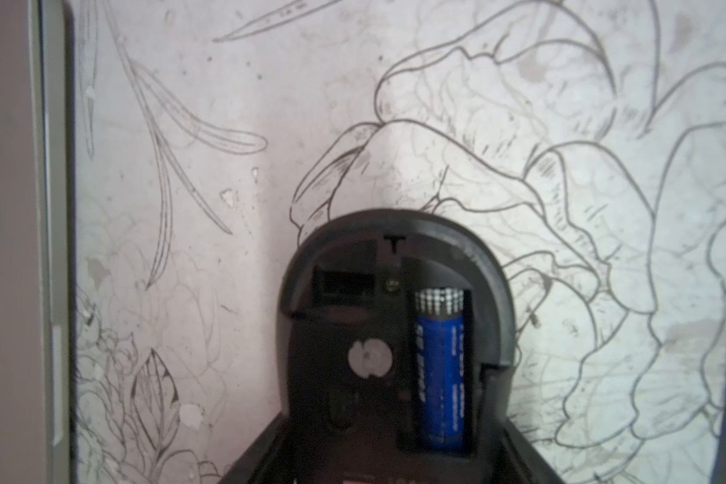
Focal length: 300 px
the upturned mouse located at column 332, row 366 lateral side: left
